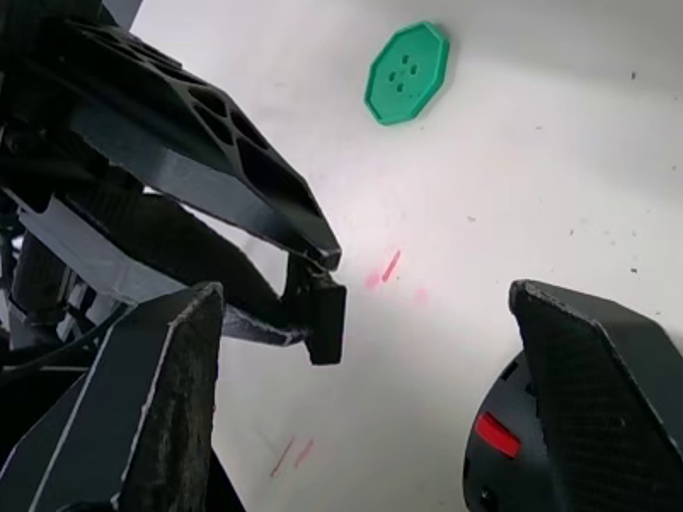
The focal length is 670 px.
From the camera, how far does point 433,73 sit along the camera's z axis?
279mm

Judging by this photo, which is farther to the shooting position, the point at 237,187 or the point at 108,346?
the point at 237,187

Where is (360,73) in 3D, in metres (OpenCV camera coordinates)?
(0.008, -0.088, 0.322)

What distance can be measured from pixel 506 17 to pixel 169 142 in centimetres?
19.3

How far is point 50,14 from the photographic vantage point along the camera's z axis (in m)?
0.125

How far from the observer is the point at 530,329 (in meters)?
0.106

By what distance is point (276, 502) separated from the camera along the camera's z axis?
287mm

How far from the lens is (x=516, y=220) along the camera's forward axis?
23.3cm

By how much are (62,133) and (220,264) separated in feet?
0.138

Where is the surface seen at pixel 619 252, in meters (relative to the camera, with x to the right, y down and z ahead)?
(0.082, -0.001, 0.203)

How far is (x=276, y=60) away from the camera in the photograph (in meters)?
0.386

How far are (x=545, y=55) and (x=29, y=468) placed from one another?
0.228 m

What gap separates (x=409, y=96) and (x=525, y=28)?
0.055 meters

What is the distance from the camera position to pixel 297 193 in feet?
0.373

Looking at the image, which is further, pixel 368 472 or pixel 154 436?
pixel 368 472

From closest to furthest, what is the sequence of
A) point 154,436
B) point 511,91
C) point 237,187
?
point 154,436 → point 237,187 → point 511,91

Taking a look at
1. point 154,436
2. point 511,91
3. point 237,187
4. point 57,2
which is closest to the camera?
point 154,436

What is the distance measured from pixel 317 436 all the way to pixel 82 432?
8.88 inches

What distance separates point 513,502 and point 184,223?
0.386 ft

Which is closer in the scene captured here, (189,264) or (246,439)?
(189,264)

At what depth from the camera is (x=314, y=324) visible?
0.344ft

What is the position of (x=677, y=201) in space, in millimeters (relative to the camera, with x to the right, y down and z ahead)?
(95, -15, 193)

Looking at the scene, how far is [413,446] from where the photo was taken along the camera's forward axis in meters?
0.240
